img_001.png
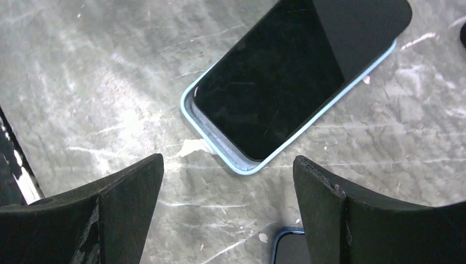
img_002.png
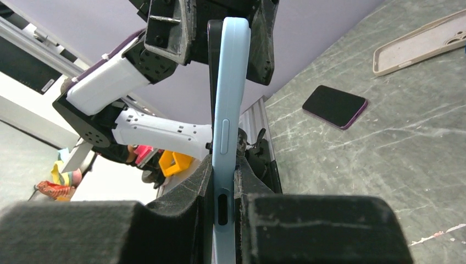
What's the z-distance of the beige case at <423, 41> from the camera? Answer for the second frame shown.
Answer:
About 16.3 inches from the camera.
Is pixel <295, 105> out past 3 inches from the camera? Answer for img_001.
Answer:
yes
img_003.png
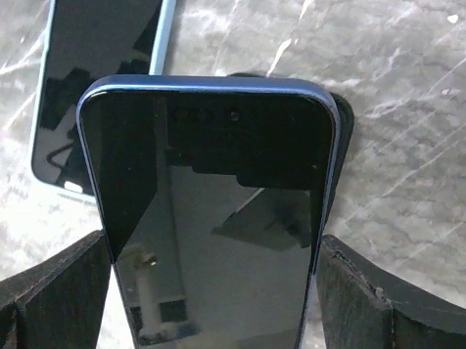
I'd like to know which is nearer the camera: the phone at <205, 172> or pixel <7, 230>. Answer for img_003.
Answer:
The phone at <205, 172> is nearer.
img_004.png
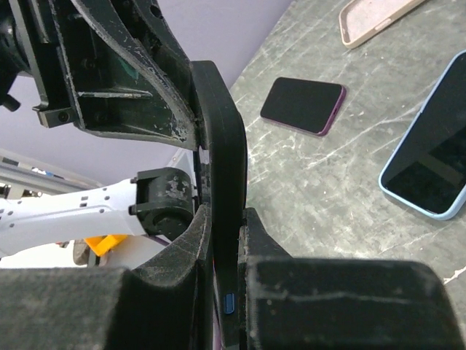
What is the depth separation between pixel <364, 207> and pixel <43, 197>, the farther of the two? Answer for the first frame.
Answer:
Around 4.3 inches, I think.
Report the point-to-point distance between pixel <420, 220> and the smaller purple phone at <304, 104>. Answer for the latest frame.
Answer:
Roughly 8.8 inches.
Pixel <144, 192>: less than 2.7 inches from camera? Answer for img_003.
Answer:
no
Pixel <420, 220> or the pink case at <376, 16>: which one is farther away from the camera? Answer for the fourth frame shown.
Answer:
The pink case at <376, 16> is more distant.
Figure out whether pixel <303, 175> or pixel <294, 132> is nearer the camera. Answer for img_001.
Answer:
That's pixel <303, 175>.
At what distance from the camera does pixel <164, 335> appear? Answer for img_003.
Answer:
Close to 6.7 inches.
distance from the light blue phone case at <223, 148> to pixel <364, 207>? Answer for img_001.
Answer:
It's about 4.6 inches.
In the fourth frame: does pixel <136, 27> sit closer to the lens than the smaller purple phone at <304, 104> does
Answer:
yes
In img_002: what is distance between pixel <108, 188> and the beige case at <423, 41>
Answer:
About 112.4 inches, straight-line.
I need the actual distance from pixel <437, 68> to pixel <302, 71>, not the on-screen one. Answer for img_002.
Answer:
It's about 13.3 inches.
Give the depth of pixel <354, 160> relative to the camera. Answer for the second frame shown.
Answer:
Depth: 15.2 inches.
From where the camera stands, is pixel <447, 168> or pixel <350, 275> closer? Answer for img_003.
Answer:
pixel <350, 275>
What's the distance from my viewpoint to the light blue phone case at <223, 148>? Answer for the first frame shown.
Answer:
Approximately 6.8 inches.
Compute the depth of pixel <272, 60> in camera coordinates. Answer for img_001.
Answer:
Close to 6.4 inches.
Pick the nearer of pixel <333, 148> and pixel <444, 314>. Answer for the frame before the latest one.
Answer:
It's pixel <444, 314>.
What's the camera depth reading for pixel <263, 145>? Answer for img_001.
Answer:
It's 6.6 inches away.
